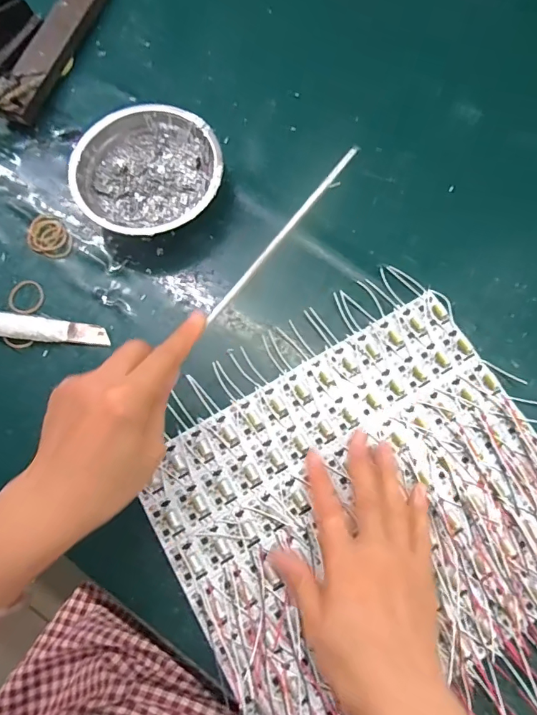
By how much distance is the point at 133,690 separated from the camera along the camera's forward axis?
14.54 inches

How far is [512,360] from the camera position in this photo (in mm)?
379

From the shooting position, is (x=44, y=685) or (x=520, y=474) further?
(x=44, y=685)

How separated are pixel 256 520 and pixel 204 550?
0.044 m

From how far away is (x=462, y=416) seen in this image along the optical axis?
0.366 metres

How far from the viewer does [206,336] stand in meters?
0.387

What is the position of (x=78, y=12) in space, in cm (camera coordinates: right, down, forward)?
(-19.2, -34.9, 46.8)

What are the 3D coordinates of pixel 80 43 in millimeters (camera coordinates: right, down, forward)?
(-189, -317, 468)

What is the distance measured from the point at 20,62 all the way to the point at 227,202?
246 mm

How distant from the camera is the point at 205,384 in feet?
1.235

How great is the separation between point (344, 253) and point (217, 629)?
310mm

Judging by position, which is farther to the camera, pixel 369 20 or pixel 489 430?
pixel 369 20

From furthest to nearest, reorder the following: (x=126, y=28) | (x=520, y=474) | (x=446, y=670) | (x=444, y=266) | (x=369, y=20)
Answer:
(x=369, y=20) → (x=126, y=28) → (x=444, y=266) → (x=520, y=474) → (x=446, y=670)

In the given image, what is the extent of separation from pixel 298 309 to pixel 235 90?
23.9 cm

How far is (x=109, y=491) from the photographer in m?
0.265

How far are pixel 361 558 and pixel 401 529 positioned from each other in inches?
1.45

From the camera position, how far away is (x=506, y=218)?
410mm

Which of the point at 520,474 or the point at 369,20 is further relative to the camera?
the point at 369,20

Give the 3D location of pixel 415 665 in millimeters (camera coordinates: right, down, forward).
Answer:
(87, 182, 274)

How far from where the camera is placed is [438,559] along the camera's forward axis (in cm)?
33.5

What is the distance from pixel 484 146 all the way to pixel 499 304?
0.489 feet

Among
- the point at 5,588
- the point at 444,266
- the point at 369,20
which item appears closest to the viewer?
the point at 5,588

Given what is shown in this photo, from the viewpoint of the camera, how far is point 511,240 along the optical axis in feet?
1.332
